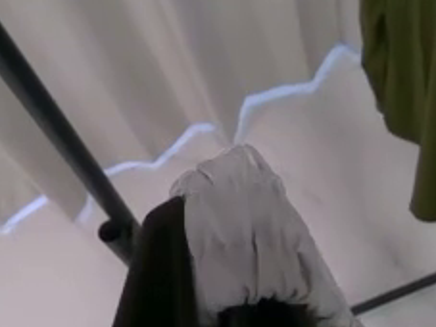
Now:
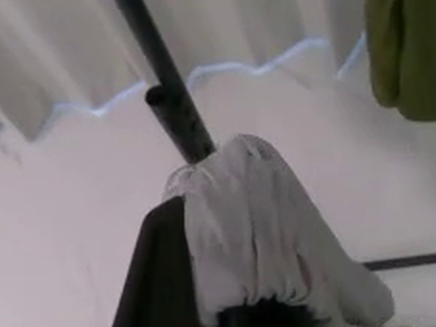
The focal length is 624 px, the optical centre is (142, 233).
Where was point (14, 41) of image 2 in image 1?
out of view
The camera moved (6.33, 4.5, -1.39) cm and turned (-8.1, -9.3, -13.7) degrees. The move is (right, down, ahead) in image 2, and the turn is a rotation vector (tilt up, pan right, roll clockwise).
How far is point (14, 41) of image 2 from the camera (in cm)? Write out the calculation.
Match in image 1: out of view, so can't triangulate
Depth ≈ 145.2 cm
